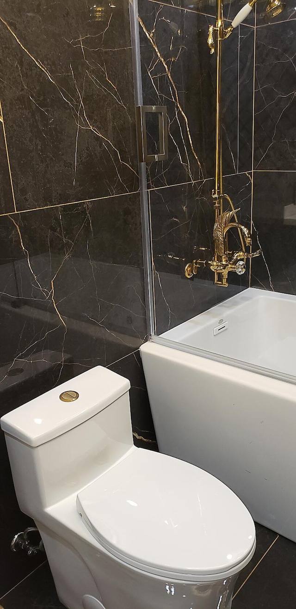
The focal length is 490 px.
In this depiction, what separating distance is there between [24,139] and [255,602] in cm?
153

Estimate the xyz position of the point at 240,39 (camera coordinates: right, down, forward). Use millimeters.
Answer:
(353, -1017, 1870)

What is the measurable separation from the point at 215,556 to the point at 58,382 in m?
0.73

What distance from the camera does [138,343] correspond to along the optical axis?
189cm

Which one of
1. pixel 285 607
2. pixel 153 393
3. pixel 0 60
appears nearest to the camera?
pixel 0 60

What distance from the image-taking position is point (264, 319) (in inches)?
85.0

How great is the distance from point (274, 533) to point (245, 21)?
6.23ft

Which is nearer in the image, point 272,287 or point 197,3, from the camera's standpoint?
point 197,3

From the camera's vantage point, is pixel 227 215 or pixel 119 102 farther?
pixel 227 215

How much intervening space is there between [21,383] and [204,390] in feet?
2.06

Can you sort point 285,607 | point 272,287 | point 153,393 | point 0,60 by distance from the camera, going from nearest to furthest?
point 0,60 → point 285,607 → point 153,393 → point 272,287

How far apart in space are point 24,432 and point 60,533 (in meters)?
0.31

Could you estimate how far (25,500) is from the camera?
4.56 ft

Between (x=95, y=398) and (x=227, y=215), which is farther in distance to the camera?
(x=227, y=215)

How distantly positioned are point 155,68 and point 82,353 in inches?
39.0

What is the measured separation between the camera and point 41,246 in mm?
1444

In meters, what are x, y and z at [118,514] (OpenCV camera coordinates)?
(-0.08, 0.54, 1.25)

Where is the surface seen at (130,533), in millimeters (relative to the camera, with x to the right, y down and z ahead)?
(-43, 557, 1188)

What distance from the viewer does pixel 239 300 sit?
2.14m

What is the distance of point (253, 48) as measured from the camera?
196 centimetres

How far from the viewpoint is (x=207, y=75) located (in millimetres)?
1762

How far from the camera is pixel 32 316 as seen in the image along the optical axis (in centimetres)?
147

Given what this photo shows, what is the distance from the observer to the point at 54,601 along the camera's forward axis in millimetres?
1547
